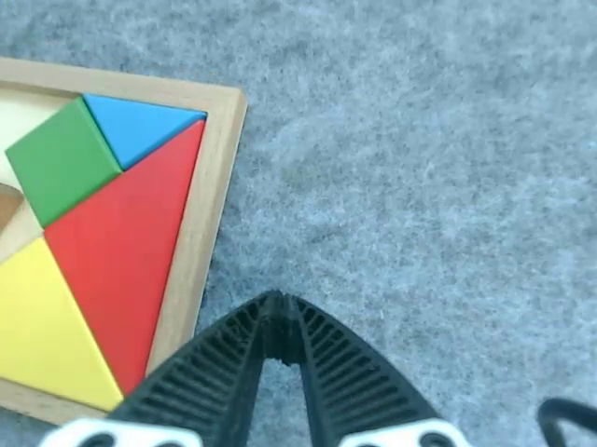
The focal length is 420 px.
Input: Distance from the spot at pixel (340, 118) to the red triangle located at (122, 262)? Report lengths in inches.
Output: 3.4
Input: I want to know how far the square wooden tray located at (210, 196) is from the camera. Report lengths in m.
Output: 0.136
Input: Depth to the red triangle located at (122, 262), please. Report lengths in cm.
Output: 13.6
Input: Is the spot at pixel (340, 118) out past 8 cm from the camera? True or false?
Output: True.
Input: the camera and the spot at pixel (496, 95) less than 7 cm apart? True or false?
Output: False.
